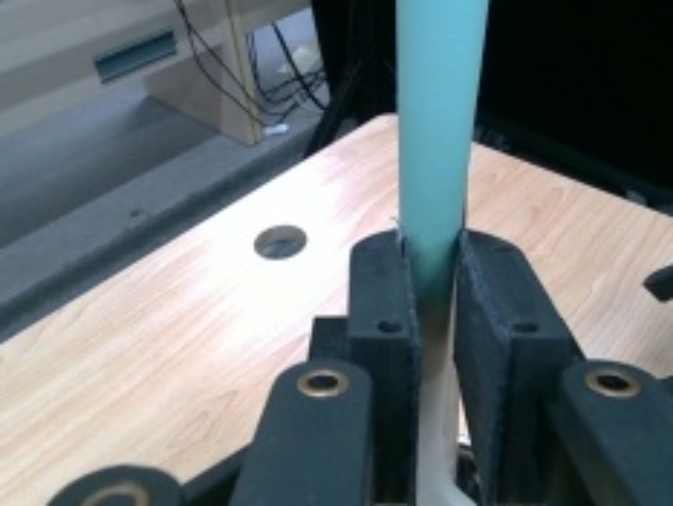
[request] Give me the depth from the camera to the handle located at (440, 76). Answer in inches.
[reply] 3 inches
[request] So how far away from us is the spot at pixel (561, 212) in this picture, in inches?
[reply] 23 inches
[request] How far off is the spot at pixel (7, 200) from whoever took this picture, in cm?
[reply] 179 centimetres
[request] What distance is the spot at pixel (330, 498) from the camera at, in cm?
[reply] 5 centimetres
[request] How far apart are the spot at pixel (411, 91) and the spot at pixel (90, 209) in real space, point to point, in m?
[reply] 1.77 metres
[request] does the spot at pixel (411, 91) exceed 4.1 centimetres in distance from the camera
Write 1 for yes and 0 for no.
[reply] 1
